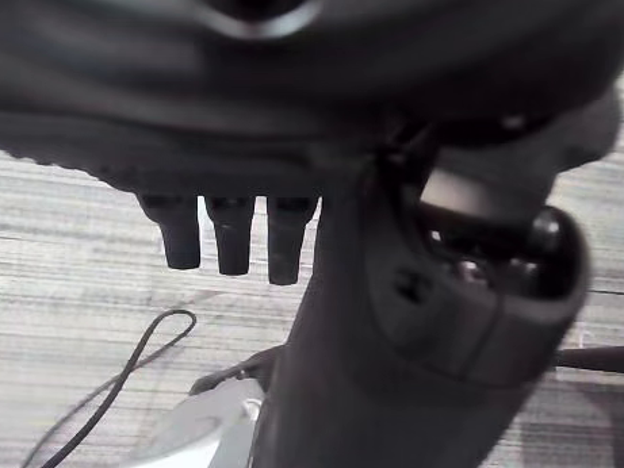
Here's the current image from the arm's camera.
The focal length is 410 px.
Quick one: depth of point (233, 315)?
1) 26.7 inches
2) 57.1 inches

1

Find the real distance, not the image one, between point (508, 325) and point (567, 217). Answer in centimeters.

2.1 centimeters.

